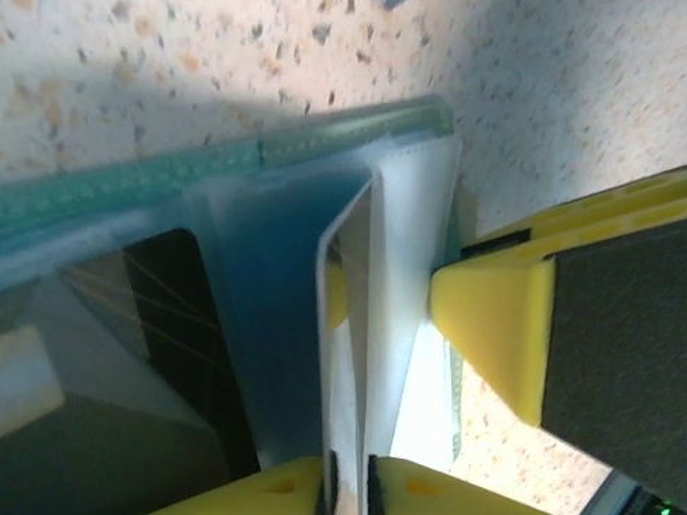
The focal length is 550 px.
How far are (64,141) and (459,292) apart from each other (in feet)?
0.284

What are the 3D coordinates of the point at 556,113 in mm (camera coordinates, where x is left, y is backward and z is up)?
(-69, -178, 46)

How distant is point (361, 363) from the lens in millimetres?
113

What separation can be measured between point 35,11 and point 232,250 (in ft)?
0.145

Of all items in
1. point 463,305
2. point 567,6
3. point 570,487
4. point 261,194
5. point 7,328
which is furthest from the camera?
point 570,487

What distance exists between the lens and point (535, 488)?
8.84 inches

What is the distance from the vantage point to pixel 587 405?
0.106 m

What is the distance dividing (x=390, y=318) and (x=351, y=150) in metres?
0.038

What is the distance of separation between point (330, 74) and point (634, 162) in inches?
7.14

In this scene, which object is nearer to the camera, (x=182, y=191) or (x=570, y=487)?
(x=182, y=191)

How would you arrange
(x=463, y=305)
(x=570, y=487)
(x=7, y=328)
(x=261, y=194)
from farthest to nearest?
(x=570, y=487), (x=463, y=305), (x=261, y=194), (x=7, y=328)

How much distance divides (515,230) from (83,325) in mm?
105

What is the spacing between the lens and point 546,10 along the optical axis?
162mm

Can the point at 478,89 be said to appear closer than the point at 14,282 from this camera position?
No

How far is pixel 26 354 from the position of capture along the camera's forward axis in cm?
7.6

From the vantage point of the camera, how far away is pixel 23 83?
7.2 cm

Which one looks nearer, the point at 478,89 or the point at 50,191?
the point at 50,191

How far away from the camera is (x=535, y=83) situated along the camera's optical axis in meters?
0.165

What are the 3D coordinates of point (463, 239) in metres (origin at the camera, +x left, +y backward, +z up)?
(-0.033, -0.152, 0.005)

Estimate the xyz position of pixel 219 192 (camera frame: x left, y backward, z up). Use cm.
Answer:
(2.1, -9.4, 1.1)

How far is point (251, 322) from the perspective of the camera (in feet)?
0.333

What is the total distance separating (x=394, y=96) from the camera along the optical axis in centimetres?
12.2

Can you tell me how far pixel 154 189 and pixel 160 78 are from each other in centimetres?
1.7
